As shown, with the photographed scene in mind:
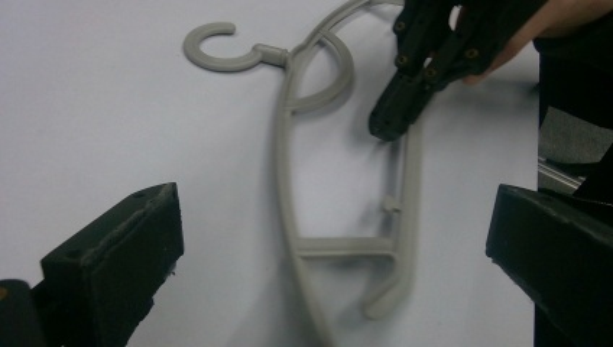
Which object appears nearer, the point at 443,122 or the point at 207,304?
the point at 207,304

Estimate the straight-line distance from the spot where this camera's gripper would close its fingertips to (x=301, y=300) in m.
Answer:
0.062

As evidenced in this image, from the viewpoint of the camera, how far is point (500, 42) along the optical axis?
16.7 centimetres

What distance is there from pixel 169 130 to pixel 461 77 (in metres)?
0.179

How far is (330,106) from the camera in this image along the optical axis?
233 mm

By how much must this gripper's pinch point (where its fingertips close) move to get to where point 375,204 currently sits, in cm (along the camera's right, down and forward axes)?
(3.1, 1.2, 7.2)

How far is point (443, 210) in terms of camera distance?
0.623 ft

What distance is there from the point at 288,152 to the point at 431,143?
0.348 feet

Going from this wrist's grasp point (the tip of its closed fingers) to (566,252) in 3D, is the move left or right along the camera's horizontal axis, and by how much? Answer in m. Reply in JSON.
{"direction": "right", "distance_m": 0.045}

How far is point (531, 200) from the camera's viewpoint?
0.247 feet

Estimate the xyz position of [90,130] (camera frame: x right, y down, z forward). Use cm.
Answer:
(-12.7, -2.5, 18.4)

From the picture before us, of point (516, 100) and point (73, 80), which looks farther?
point (516, 100)

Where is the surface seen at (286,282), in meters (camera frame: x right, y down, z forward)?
(-0.009, 0.052, 0.148)

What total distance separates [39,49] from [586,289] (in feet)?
1.026

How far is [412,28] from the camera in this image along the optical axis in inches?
7.45

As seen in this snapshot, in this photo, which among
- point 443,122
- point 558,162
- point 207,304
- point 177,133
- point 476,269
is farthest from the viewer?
point 558,162

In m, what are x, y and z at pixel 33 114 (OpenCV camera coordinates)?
(-0.161, -0.034, 0.185)

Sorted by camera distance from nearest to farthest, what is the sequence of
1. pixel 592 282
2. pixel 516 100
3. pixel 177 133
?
pixel 592 282 → pixel 177 133 → pixel 516 100

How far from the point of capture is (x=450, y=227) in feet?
0.601

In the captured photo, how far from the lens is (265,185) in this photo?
0.180m

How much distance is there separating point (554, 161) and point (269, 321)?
5.543ft

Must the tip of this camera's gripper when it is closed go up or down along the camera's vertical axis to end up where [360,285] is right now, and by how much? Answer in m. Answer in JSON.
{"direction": "down", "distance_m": 0.048}

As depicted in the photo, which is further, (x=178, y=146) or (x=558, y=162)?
(x=558, y=162)

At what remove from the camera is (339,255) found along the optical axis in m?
0.157

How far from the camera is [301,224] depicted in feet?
0.552

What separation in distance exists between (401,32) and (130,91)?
18.1 cm

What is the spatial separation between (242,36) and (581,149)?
71.65 inches
